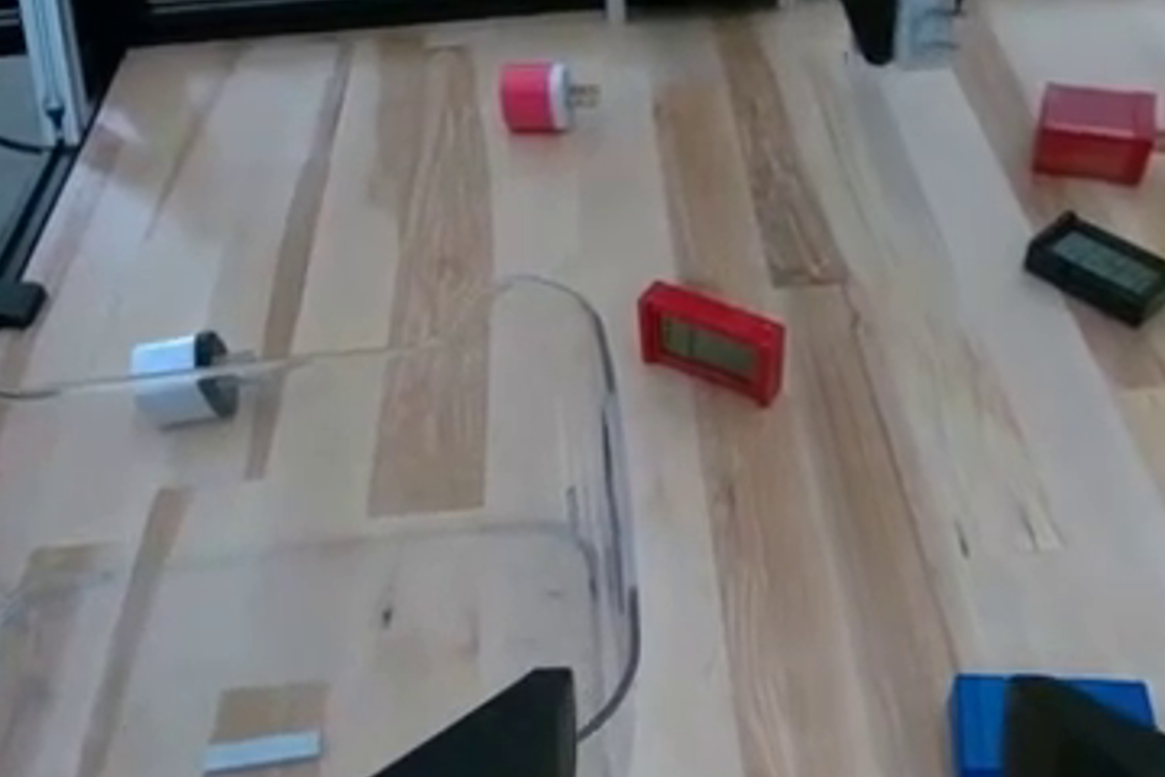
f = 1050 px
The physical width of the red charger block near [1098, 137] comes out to 57 mm.
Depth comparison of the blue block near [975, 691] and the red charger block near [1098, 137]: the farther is the red charger block.
